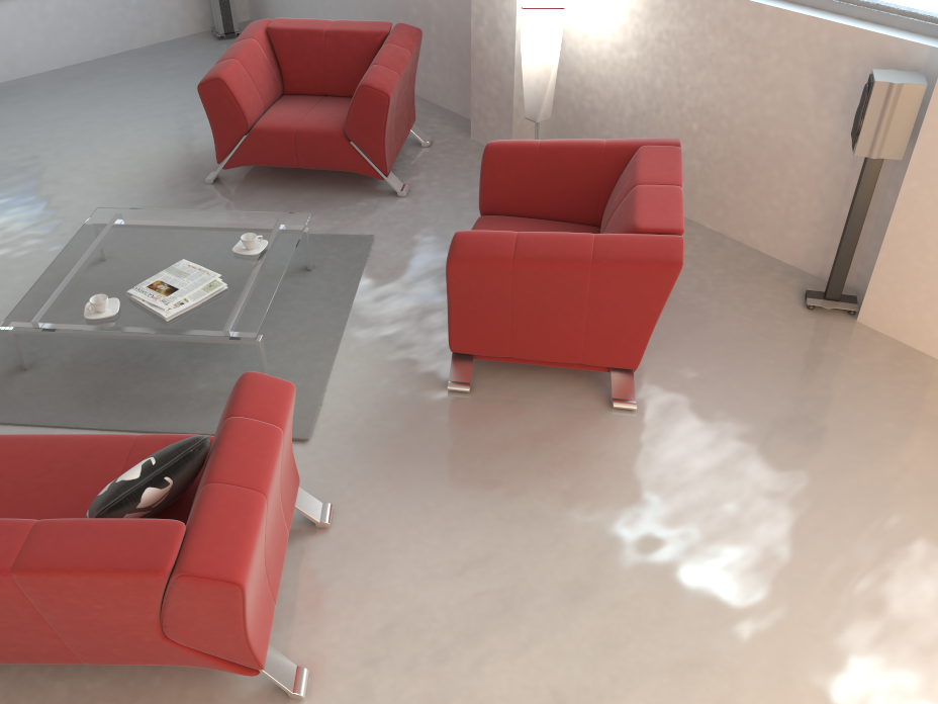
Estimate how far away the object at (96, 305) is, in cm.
396.9
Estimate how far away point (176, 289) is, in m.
4.075
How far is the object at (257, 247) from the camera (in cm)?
435.1
